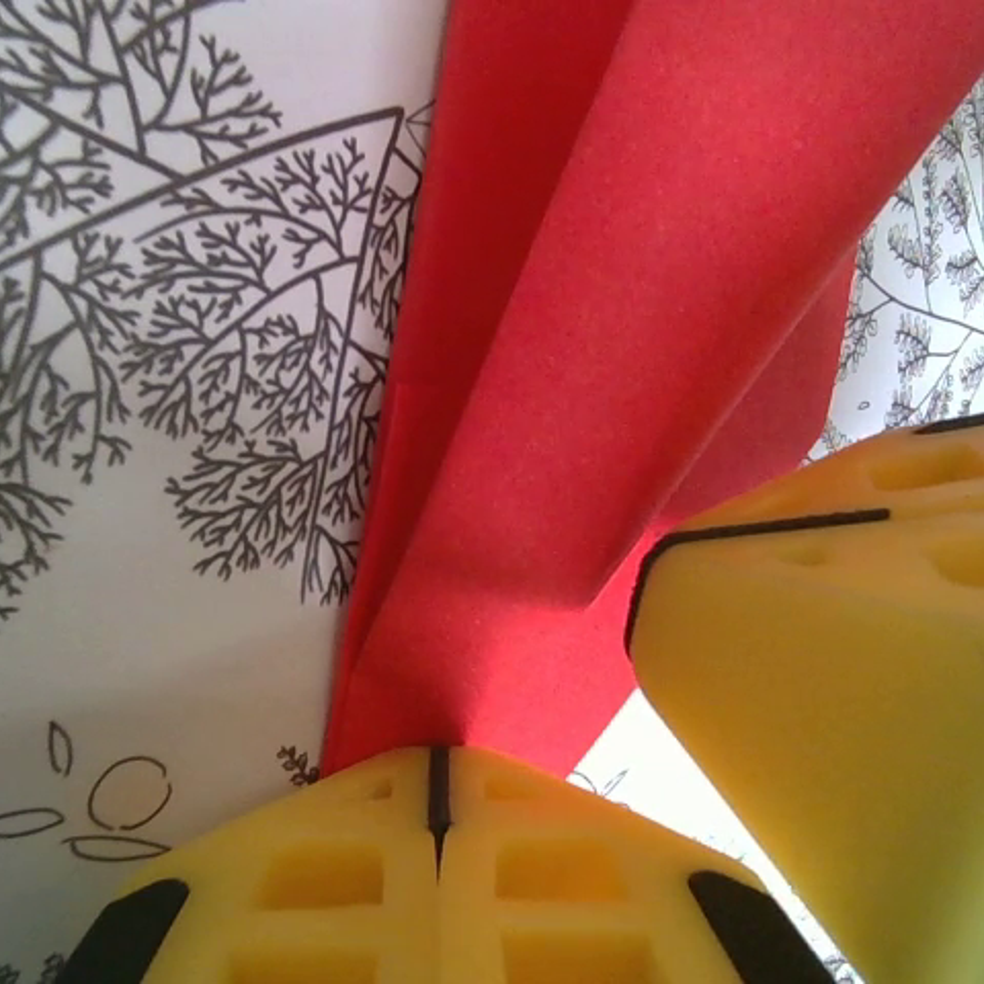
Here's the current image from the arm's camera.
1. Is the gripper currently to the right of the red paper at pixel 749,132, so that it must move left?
nope
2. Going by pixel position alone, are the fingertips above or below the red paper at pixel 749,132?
In the picture, the fingertips are below the red paper at pixel 749,132.
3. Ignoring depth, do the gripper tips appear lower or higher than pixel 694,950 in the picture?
The gripper tips are higher in the picture.
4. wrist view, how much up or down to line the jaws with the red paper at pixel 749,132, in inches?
Around 2.8 in up, I think.
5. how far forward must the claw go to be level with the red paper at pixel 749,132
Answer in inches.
Estimated 0.2 in.
